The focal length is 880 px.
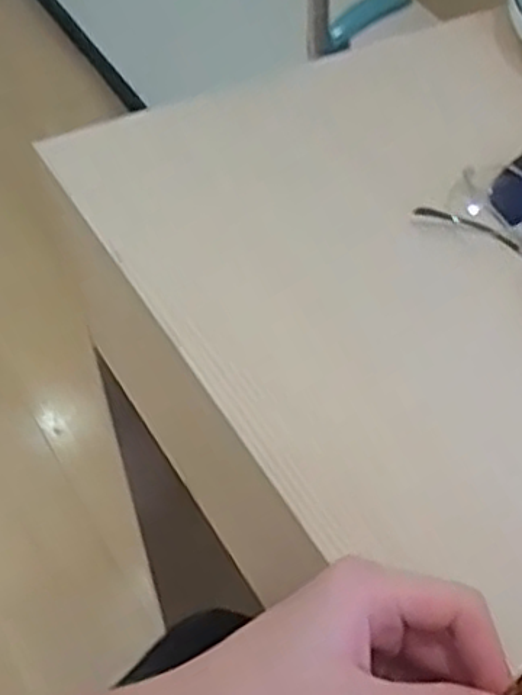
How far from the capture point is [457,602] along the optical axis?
11.15 inches

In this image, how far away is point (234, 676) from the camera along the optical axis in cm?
28.1

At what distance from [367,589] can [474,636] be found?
4.0 centimetres

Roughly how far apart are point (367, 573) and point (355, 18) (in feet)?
2.100

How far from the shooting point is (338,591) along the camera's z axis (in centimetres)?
29.0

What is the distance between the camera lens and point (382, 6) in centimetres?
82.3

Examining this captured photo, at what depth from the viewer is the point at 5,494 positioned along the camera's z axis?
1916 mm

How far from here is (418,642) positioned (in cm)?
29.6

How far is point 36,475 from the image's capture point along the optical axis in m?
1.917

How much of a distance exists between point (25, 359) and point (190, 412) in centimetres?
35.9

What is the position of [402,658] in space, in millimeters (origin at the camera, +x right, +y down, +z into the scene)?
(50, 111, 297)

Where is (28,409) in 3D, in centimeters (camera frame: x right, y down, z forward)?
(-49.0, 14.2, 193.0)

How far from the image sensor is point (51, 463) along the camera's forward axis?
191.6cm

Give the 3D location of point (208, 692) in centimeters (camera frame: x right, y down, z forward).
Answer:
(-1.8, 11.5, 28.1)

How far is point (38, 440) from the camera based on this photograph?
6.311ft
